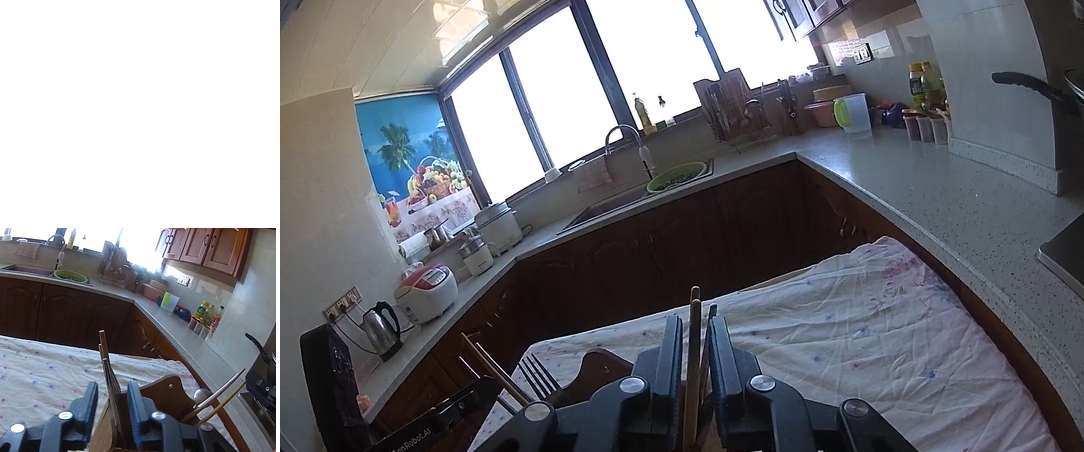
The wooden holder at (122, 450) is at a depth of fifteen centimetres.
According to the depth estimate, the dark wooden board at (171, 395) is twenty-one centimetres from the camera.
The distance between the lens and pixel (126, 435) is seventeen centimetres.
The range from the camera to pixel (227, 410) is forty-five centimetres.
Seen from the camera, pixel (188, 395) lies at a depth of fifty-one centimetres.
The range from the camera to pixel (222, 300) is one hundred fifteen centimetres.
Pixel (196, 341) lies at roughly ninety-two centimetres from the camera.
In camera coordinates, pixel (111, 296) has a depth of one hundred twenty centimetres.
